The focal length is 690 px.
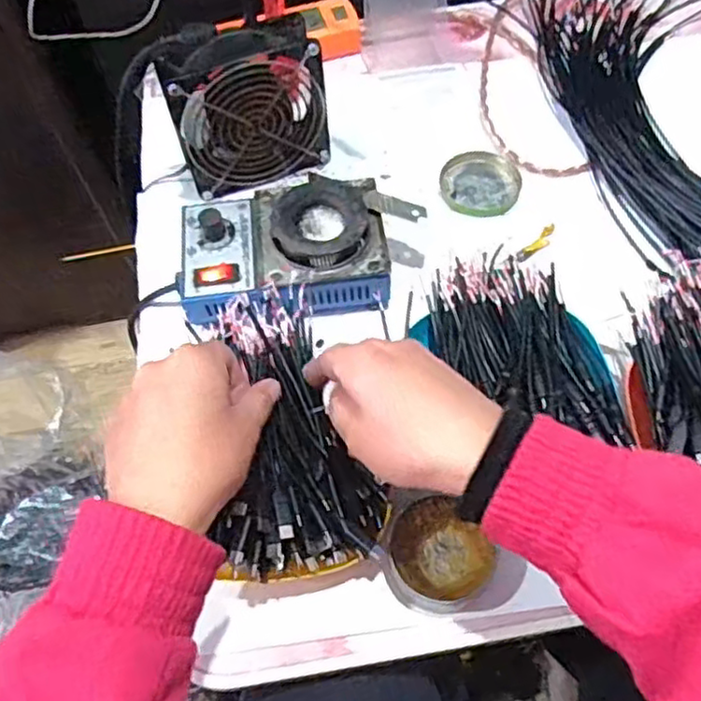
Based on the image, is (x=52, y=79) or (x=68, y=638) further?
(x=52, y=79)

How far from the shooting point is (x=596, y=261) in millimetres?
526

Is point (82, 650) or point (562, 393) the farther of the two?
point (562, 393)

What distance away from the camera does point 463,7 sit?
0.683 m

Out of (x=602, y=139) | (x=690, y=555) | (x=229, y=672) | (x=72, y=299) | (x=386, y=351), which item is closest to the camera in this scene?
(x=690, y=555)

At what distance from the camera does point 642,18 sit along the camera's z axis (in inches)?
26.05

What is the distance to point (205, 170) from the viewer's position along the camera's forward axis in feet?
1.808

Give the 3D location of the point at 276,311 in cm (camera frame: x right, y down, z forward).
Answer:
(-4.9, -2.6, 45.2)

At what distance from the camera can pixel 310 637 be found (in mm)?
399

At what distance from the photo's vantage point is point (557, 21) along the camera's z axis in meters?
0.666

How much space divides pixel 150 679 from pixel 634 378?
33.6 centimetres

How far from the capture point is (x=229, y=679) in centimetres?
39.5

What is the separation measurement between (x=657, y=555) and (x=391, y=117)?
46.3 centimetres

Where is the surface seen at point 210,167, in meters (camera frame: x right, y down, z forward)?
(-0.112, -0.146, 0.550)

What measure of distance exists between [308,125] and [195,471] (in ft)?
1.116

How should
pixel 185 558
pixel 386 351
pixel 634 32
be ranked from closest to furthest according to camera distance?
pixel 185 558
pixel 386 351
pixel 634 32

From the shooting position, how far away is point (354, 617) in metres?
0.406

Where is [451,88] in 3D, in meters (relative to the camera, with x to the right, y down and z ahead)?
(0.093, -0.239, 0.626)

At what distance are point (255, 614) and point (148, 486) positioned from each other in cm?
14.9

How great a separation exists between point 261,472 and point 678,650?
22.0 cm

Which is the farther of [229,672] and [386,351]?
[229,672]

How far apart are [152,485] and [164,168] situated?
0.376 meters

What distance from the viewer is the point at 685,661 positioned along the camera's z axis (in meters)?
0.264
